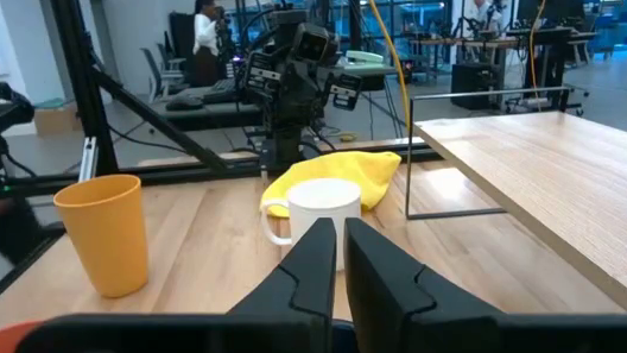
### Now find how far pixel x=362, y=195 is from pixel x=113, y=336. Answer in millimeters.
Around 581 millimetres.

### Which one is less deep in the scene, pixel x=625, y=17 or pixel x=56, y=234?
Pixel x=56, y=234.

### Along the viewing direction, how far away is pixel x=113, y=336? Answer in millimeters.
Around 34 millimetres.

### In this picture, how far from the camera is pixel x=325, y=212? Answer in millimeters.
Around 412 millimetres.

### Work out how far pixel x=362, y=195 is from the camera's viewpoint. Answer in millimeters.
Around 607 millimetres.

### What's the z-distance of pixel x=445, y=229 from the camera? Answer in millimeters.
Around 531 millimetres.

